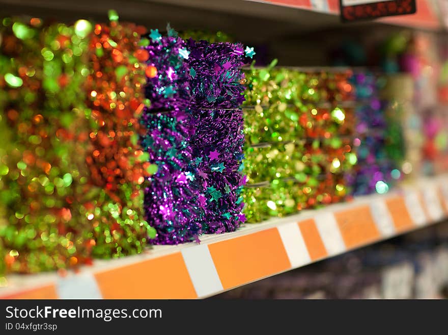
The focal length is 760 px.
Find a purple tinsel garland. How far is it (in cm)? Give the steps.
Position in the image: (169, 143)
Endpoints: (168, 31), (174, 242)
Size in pixels = sqrt((174 - 168)^2 + (242 - 31)^2) = 211 px
True size ≈ 17.7 cm
Depth = focal length * true size / size in pixels = 760 * 17.7 / 211 = 63.8 cm
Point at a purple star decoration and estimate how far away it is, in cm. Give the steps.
Position in the image: (193, 138)
Endpoints: (192, 239), (195, 42)
Size in pixels = sqrt((195 - 192)^2 + (239 - 42)^2) = 197 px
True size ≈ 17.2 cm
Depth = focal length * true size / size in pixels = 760 * 17.2 / 197 = 66.4 cm
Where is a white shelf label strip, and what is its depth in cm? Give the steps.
Position in the image: (202, 270)
Endpoints: (192, 246), (212, 293)
Size in pixels = sqrt((212 - 192)^2 + (293 - 246)^2) = 51 px
True size ≈ 4.3 cm
Depth = focal length * true size / size in pixels = 760 * 4.3 / 51 = 64.1 cm
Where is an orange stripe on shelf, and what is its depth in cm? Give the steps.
Position in the image: (148, 280)
Endpoints: (98, 284), (189, 278)
Size in pixels = sqrt((189 - 98)^2 + (284 - 278)^2) = 91 px
True size ≈ 7.2 cm
Depth = focal length * true size / size in pixels = 760 * 7.2 / 91 = 60.1 cm
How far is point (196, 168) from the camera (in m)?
0.664
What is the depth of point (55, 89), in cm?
54.6
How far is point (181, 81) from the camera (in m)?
0.641
